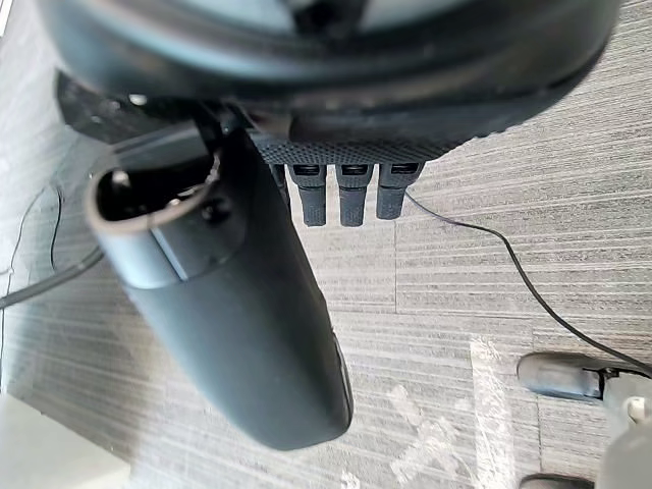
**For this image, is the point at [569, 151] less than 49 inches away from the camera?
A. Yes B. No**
A.

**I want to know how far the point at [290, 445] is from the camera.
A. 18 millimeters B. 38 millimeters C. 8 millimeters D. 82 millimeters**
D.

